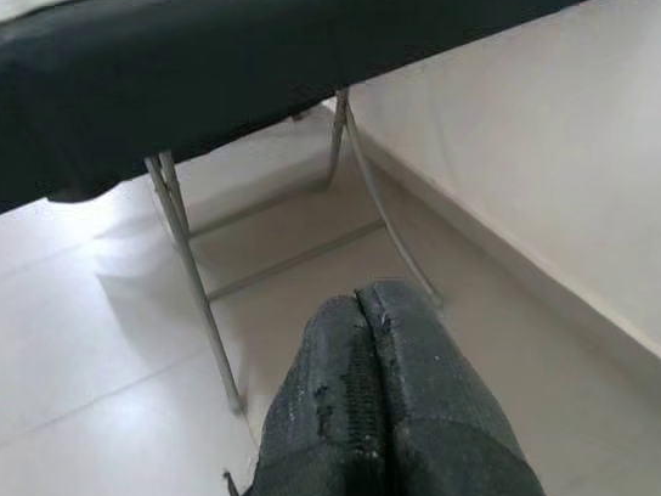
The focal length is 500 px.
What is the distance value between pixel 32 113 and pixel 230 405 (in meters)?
0.676

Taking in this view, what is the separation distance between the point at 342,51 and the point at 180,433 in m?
0.745

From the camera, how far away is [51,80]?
15.01 inches

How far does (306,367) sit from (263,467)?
0.049 ft

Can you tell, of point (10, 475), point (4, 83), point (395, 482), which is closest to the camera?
point (395, 482)

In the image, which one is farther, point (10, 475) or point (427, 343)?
point (10, 475)

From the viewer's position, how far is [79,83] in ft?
1.274

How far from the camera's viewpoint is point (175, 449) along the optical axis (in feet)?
2.875

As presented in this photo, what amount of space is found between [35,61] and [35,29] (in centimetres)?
2.7

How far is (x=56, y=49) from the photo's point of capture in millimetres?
377

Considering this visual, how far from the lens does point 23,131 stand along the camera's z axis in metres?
0.390

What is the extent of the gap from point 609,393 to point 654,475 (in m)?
0.137

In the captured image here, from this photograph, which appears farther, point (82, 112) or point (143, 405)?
point (143, 405)

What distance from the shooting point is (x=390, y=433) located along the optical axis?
2.46 inches

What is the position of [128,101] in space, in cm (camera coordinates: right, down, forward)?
(-16.6, -12.0, 40.6)

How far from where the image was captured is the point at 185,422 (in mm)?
914

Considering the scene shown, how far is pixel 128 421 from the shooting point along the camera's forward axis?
36.62 inches

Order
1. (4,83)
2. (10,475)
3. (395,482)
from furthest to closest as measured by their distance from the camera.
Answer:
1. (10,475)
2. (4,83)
3. (395,482)

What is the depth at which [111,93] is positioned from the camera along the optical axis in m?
0.399

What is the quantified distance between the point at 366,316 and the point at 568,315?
102.3cm

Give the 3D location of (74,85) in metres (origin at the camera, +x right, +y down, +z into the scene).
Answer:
(-0.200, -0.127, 0.388)

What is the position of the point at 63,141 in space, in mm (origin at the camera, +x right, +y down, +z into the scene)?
(-219, -87, 406)
